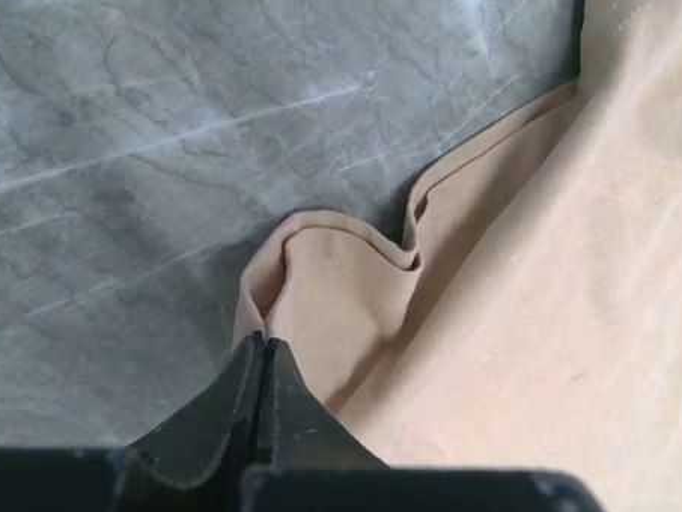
true distance pixel 207,199 to pixel 12,107:
5.6cm.
closer: pixel 8,286 or pixel 303,353:
Pixel 8,286.
pixel 249,365 camera range:
11.9cm.
estimated depth of pixel 207,199:
17.2cm.
distance camera to pixel 94,234:
16.0cm.
pixel 12,107-pixel 497,110 closer to camera:
Pixel 12,107.
distance from pixel 303,353 to pixel 497,110:
11.0cm.
